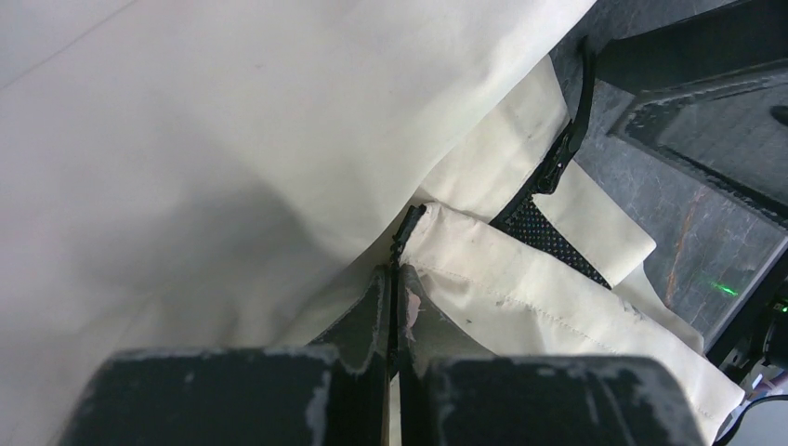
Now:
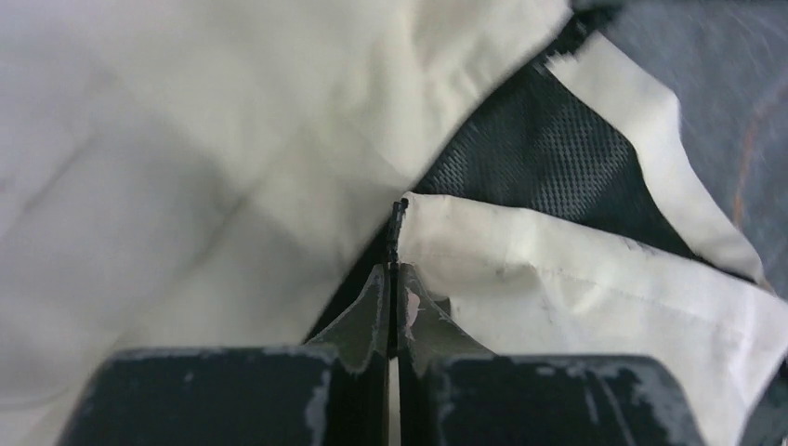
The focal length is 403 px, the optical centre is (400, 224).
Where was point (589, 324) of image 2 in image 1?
hidden
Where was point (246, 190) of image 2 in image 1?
hidden
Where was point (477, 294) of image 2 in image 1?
hidden
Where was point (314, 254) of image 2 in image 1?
hidden
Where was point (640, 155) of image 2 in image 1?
[597, 263]
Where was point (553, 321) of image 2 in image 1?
hidden
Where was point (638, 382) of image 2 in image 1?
on the gripper
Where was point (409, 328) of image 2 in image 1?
on the gripper
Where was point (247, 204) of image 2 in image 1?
hidden
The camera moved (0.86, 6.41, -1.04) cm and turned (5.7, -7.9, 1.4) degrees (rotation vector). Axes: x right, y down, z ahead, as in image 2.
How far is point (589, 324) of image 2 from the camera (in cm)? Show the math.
Same point in image 1: hidden, so can't triangulate
Estimated depth ≈ 17.4 cm
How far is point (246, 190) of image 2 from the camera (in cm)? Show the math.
Same point in image 1: hidden, so can't triangulate
Estimated depth ≈ 11.9 cm
